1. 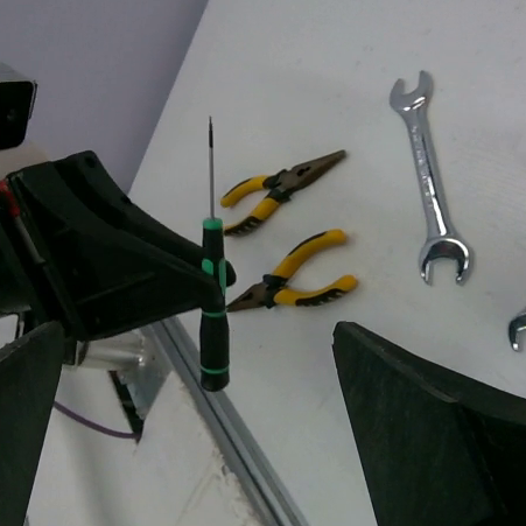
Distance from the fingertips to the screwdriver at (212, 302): 8.0 centimetres.
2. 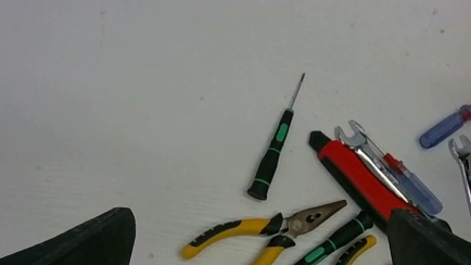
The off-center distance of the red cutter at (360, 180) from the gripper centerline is 8.9 centimetres to the right.
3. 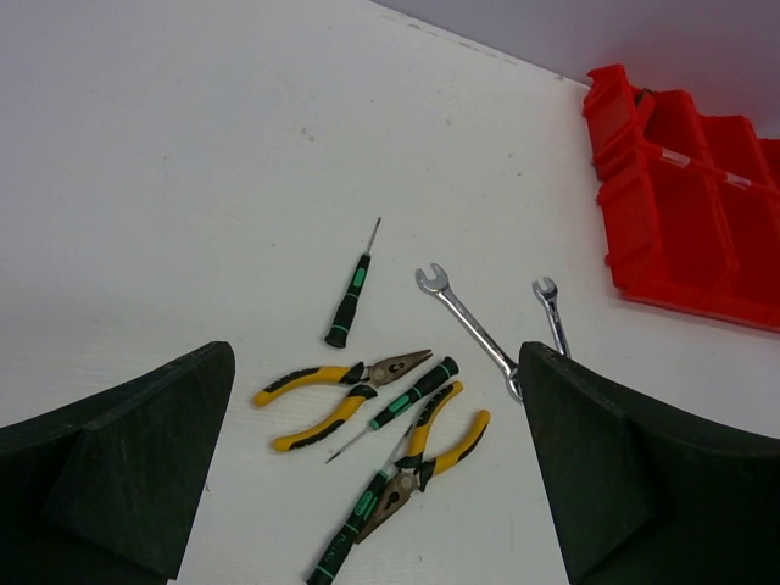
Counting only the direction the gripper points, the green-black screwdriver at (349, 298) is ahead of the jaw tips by 19.3 centimetres.
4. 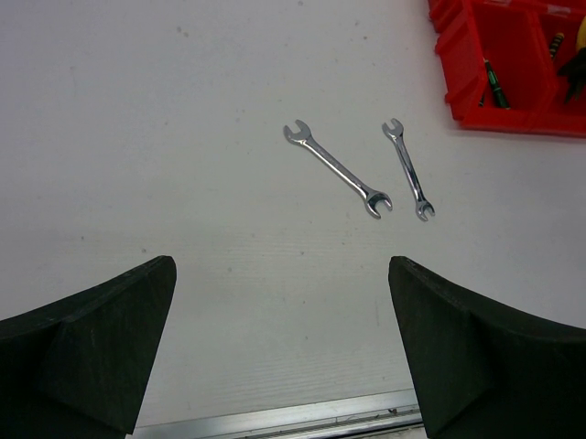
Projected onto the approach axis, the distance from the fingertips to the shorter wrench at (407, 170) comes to 28.2 centimetres.
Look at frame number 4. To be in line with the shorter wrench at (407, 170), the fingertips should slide 15.9 centimetres to the right.
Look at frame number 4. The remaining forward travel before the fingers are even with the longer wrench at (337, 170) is 26.1 centimetres.
